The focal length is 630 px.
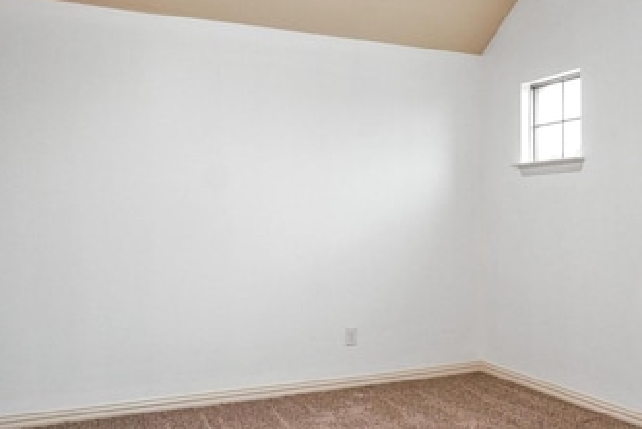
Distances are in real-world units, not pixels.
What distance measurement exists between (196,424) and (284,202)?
1.49 meters

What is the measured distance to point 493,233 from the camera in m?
4.69

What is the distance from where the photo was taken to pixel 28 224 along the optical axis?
3754 mm

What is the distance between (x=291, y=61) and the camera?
4.31 metres

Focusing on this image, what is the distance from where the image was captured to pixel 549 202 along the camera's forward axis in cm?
412

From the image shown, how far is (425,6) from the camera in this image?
4.26 metres

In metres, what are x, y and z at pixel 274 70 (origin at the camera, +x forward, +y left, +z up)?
(4.26, 0.30, 0.96)

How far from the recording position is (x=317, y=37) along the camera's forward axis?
4.38 m

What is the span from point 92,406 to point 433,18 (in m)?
3.33

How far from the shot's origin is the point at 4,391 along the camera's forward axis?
3691mm

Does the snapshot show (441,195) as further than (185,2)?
Yes

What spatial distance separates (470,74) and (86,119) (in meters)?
2.78

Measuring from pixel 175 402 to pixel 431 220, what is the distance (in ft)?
7.18

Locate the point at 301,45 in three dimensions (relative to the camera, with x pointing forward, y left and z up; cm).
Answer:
(434, 12, 116)

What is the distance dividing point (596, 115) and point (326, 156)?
1.79 meters

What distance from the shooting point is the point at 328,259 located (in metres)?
4.40

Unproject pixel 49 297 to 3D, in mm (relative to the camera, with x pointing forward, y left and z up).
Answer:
(3784, 1546, -479)

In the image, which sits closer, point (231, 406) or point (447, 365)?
point (231, 406)

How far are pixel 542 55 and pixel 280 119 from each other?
6.04ft

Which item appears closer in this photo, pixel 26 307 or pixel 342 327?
pixel 26 307

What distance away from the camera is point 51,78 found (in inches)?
149
